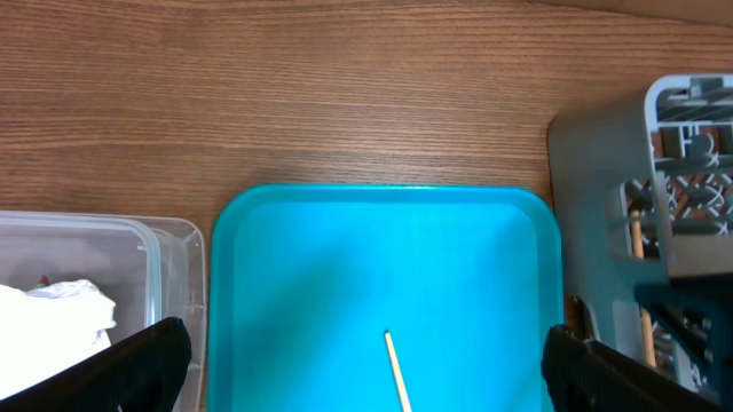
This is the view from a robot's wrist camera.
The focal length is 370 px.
### How far away does the surface at (435, 247) sit from the point where this was shot, in cm? Reply in plain English.
The range from the camera to the surface at (435, 247) is 33.2 centimeters.

### Tell me the distance from the camera to the surface at (483, 157). Give it in cm. Reply in plain English.
The surface at (483, 157) sits 34.9 centimeters from the camera.

### How far is the surface at (325, 94) located from the surface at (483, 157), in cm? Reply in plain English.
Measured in 3D, the distance from the surface at (325, 94) to the surface at (483, 157) is 15.7 centimeters.

### What depth does the camera see the surface at (377, 208) at, in cm? Reply in plain English.
The estimated depth of the surface at (377, 208) from the camera is 32.7 centimeters.

### Camera-to-surface at (325, 94) range, in cm? Reply in plain English.
Seen from the camera, the surface at (325, 94) lies at a depth of 33.0 centimeters.

### Tell me the distance from the camera to the surface at (378, 246). Give it in cm. Reply in plain English.
From the lens, the surface at (378, 246) is about 32.4 centimeters away.

